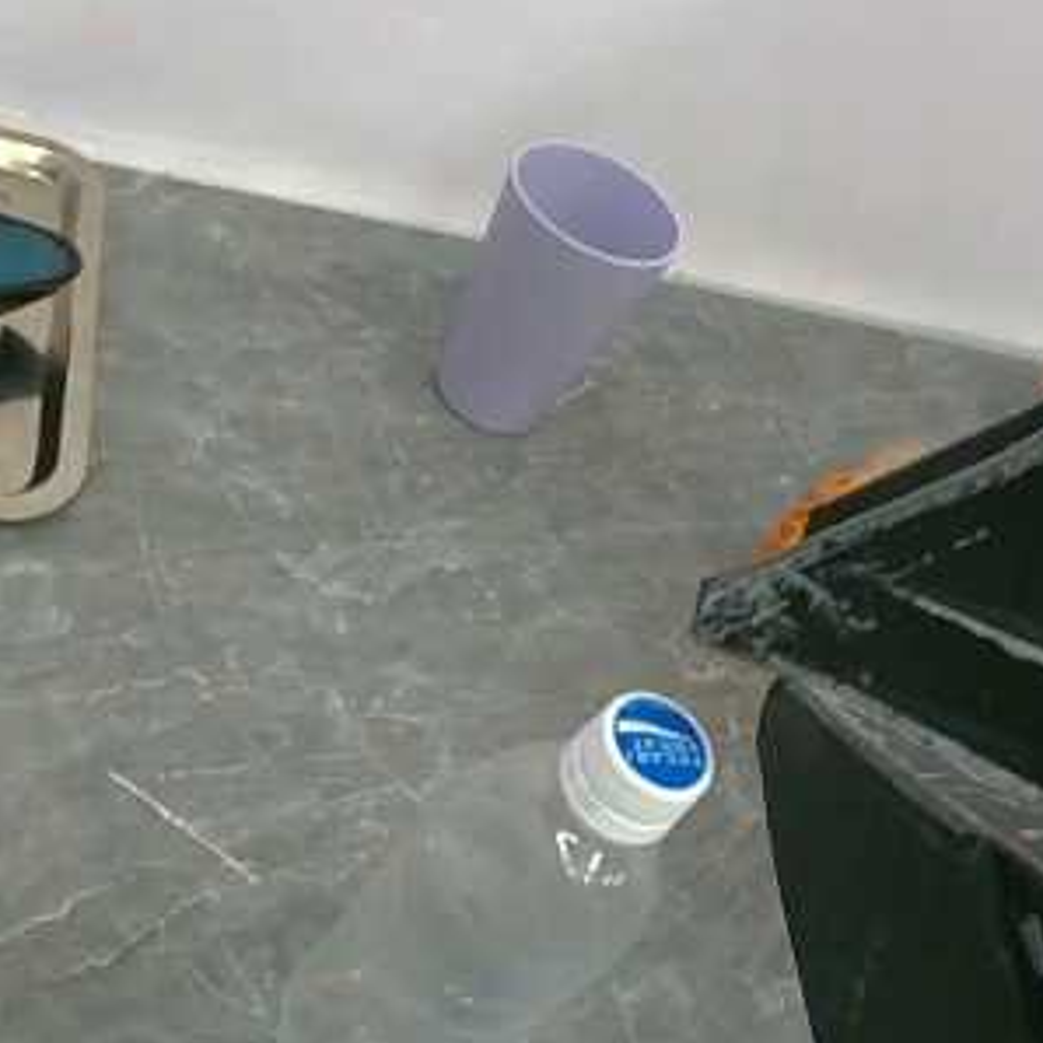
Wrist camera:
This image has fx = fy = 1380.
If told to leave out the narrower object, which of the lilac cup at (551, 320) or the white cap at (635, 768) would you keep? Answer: The lilac cup
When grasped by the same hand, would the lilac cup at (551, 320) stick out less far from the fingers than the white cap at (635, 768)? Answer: No
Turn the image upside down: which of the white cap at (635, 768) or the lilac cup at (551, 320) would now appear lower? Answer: The lilac cup
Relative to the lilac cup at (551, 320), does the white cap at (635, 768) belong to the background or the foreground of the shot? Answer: The foreground
